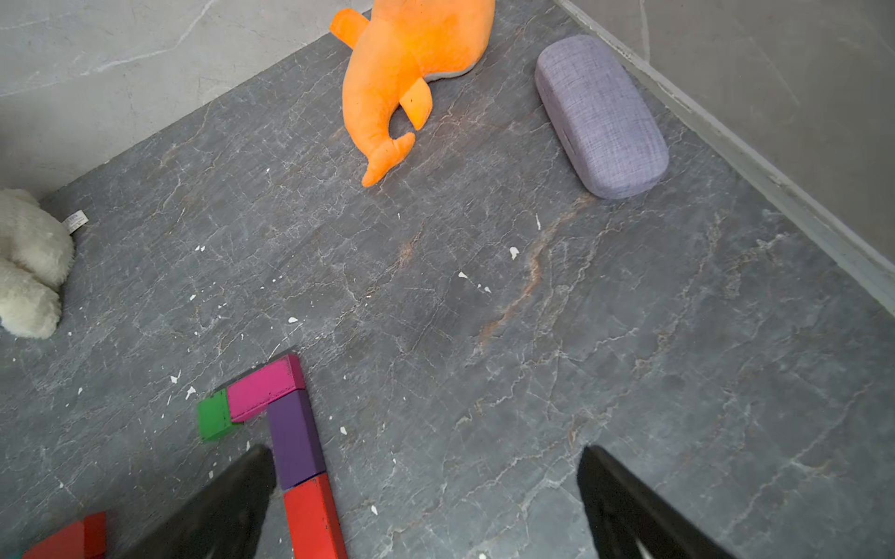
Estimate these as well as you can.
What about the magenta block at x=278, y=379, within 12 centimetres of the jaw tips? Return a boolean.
false

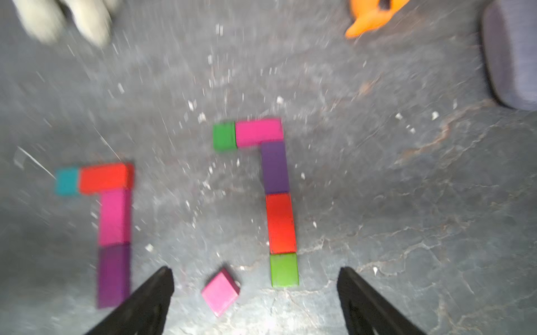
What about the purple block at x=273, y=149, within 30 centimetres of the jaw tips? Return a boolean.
true

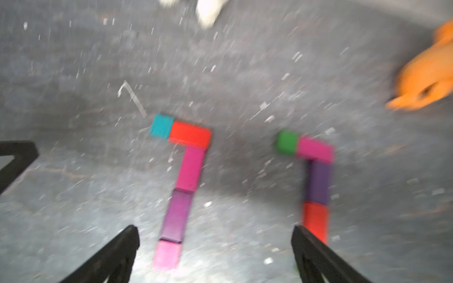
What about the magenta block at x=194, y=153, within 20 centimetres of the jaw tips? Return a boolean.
true

